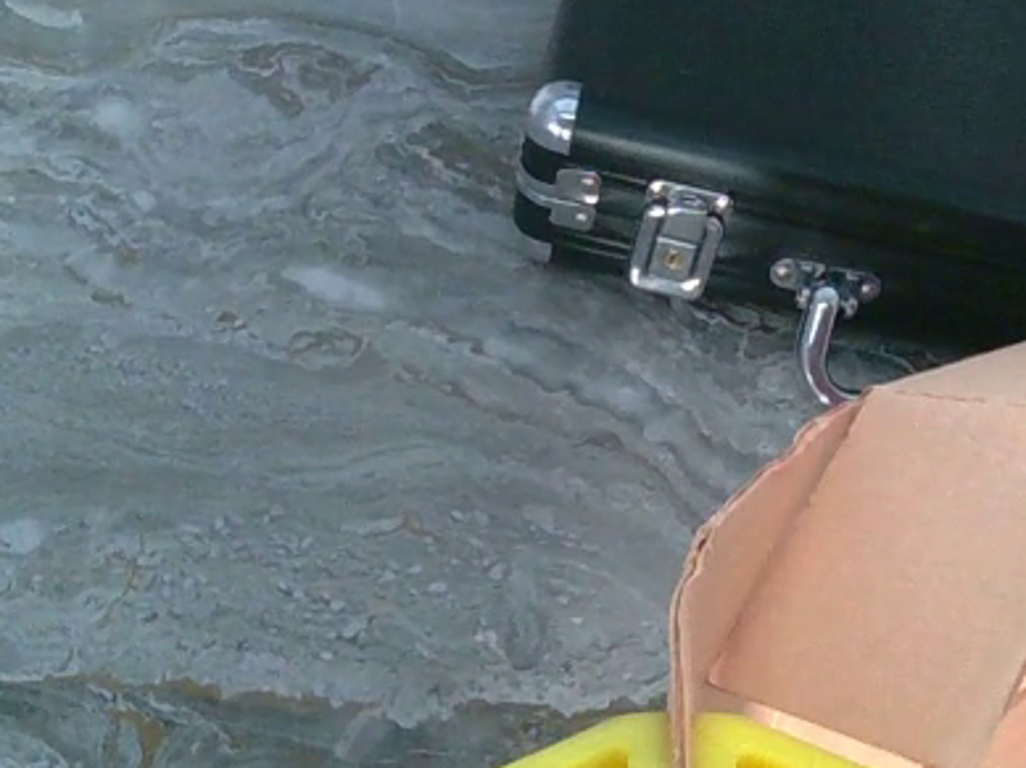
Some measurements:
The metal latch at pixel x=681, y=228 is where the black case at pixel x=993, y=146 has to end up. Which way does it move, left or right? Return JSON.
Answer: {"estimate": "left"}
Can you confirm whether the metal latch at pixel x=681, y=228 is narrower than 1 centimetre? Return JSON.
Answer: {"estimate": false}
